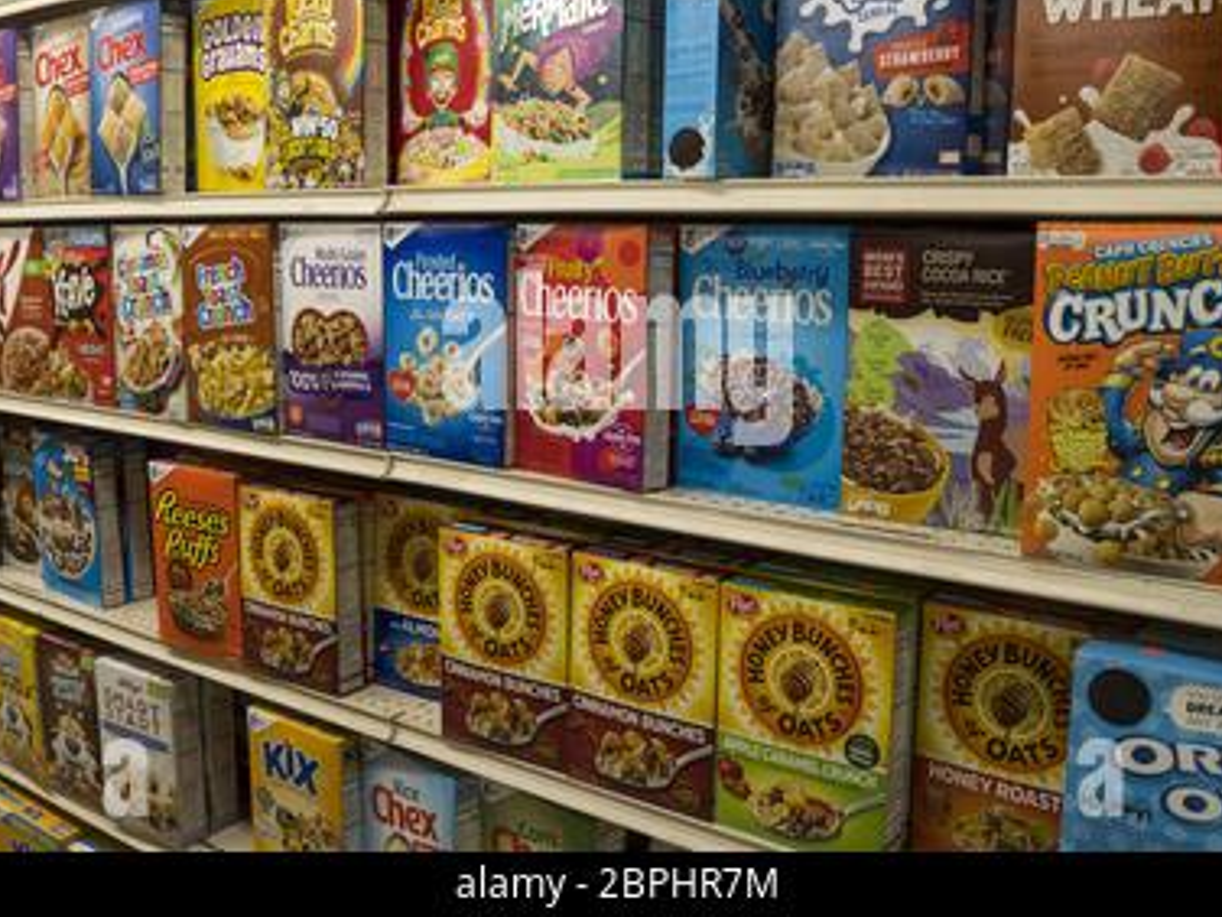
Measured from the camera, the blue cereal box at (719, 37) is 1.56 metres away.
